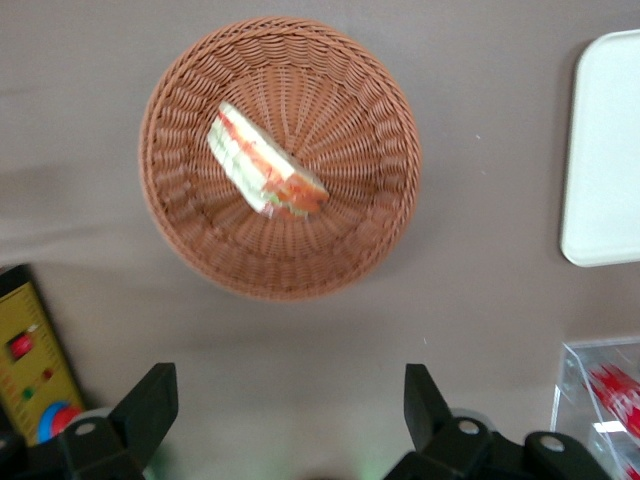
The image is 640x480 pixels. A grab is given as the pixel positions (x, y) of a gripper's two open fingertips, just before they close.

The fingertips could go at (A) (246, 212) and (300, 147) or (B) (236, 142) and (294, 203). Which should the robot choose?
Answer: A

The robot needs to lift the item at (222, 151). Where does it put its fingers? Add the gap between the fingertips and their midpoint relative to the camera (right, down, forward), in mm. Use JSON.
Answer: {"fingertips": [[239, 213], [287, 131]], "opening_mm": 89, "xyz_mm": [-55, -66, 357]}

